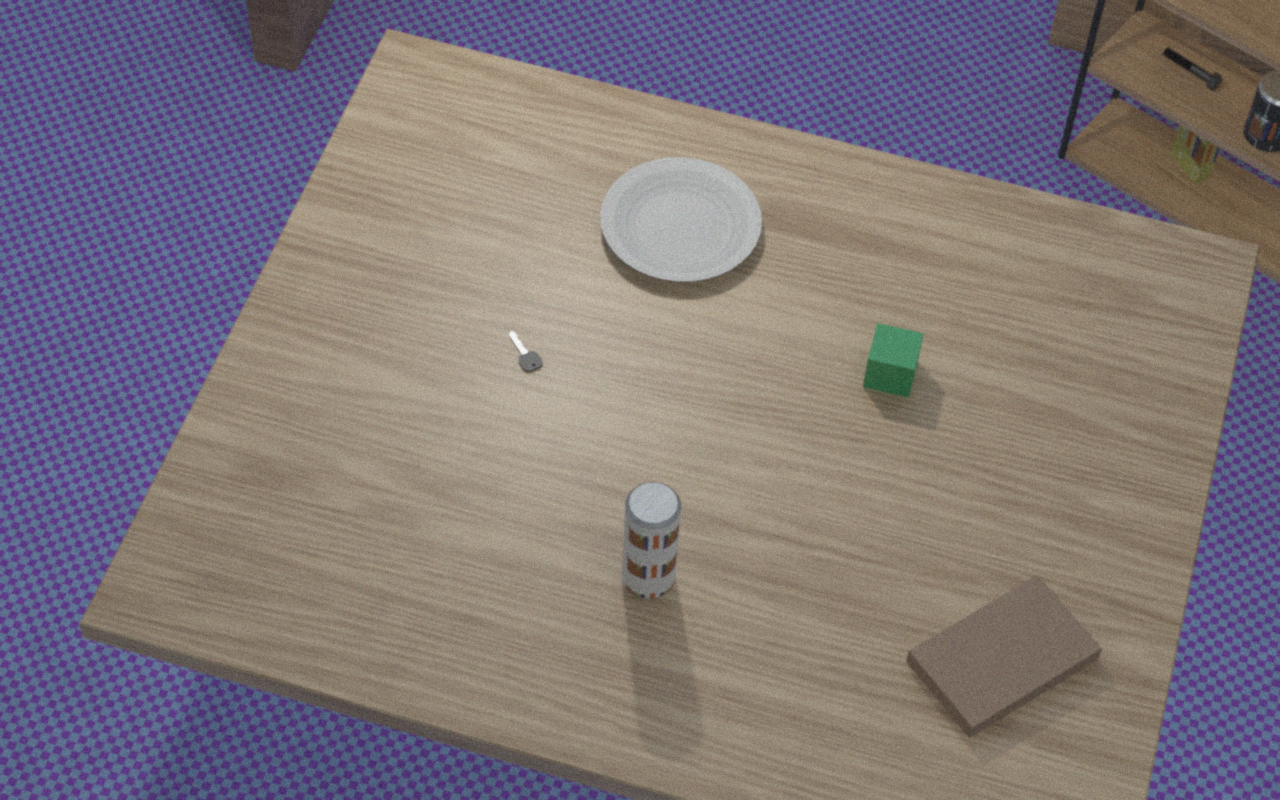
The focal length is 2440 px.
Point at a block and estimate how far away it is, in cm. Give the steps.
Position in the image: (893, 360)
Edges: (885, 392), (900, 328)
Size in the image = sqrt((900 - 885)**2 + (392 - 328)**2) = 66 px
True size ~ 6.8 cm
Depth = focal length * true size / size in the image = 2440 * 6.8 / 66 = 251.4 cm
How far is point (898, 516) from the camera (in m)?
2.45
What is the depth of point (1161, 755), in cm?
335.5
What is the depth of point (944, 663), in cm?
232.9
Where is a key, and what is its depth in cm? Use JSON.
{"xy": [527, 356], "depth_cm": 255.2}
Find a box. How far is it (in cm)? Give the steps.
Position in the image: (1003, 655)
Edges: (977, 611), (1031, 699)
Size in the image = sqrt((1031 - 977)**2 + (699 - 611)**2) = 103 px
True size ~ 10.3 cm
Depth = focal length * true size / size in the image = 2440 * 10.3 / 103 = 244.0 cm
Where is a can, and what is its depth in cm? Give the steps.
Position in the image: (651, 539)
Edges: (623, 539), (678, 541)
Size in the image = sqrt((678 - 623)**2 + (541 - 539)**2) = 55 px
True size ~ 5.2 cm
Depth = focal length * true size / size in the image = 2440 * 5.2 / 55 = 230.7 cm
